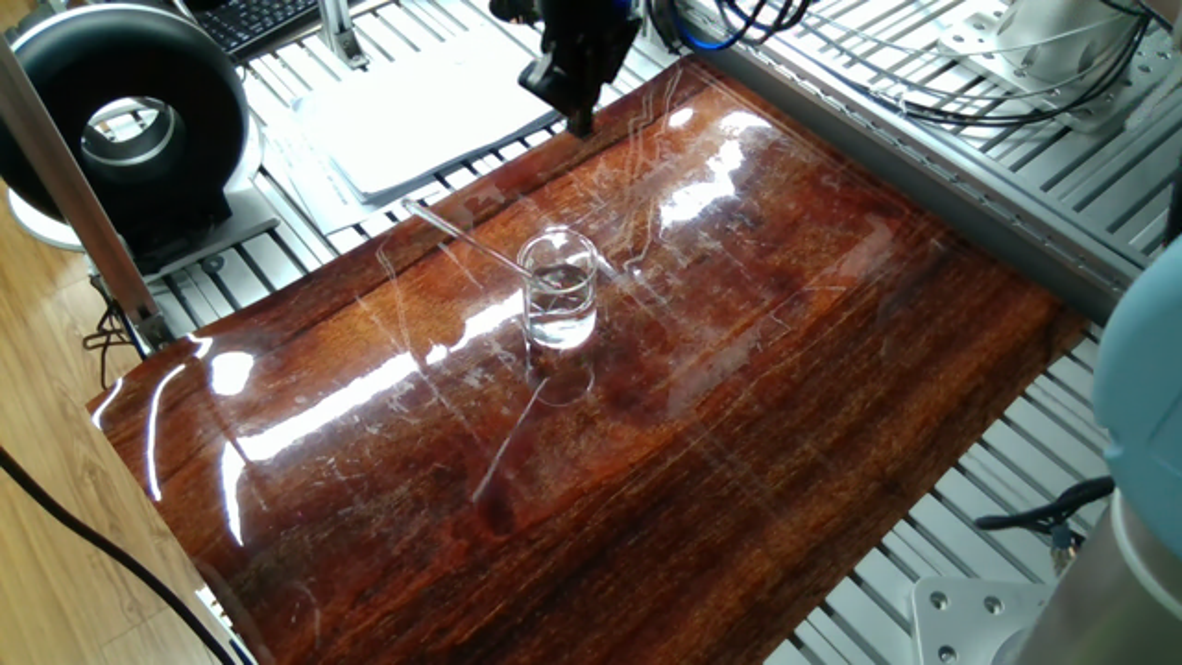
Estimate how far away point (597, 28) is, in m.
0.630
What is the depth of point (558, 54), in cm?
64.9
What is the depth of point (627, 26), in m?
0.707
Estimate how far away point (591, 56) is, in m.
0.669
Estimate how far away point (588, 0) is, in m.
0.609
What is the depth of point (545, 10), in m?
0.631
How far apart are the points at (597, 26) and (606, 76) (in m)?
0.093
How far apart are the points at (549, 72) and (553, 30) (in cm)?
3.6
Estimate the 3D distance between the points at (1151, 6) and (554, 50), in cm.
39.7
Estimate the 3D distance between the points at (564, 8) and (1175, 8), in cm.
38.7
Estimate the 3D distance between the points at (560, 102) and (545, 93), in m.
0.026
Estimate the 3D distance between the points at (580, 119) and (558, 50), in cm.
9.2
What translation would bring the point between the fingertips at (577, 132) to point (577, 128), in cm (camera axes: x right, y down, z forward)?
0.0, 0.1, -1.6
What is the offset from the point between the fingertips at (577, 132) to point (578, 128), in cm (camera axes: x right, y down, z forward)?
0.2, 0.1, -1.7
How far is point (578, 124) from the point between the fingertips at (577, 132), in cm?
2.0
